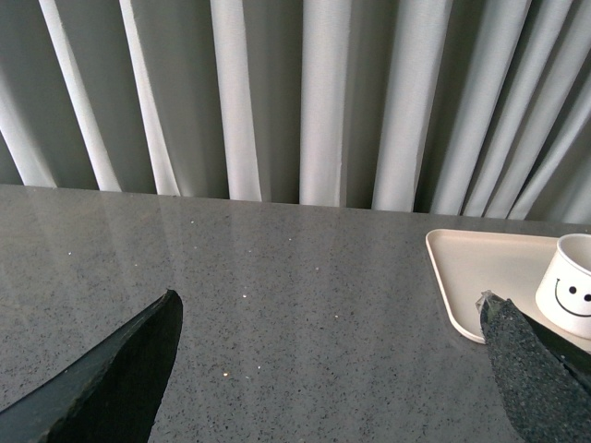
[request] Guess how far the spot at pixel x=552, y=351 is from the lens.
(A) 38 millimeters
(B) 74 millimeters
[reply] (B)
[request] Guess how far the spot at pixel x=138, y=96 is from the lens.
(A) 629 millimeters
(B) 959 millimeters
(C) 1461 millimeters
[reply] (A)
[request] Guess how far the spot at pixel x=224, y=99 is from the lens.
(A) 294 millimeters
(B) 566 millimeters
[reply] (B)
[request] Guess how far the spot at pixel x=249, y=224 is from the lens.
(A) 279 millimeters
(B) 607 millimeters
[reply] (B)
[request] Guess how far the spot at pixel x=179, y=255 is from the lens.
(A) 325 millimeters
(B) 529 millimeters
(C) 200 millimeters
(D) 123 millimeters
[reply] (B)
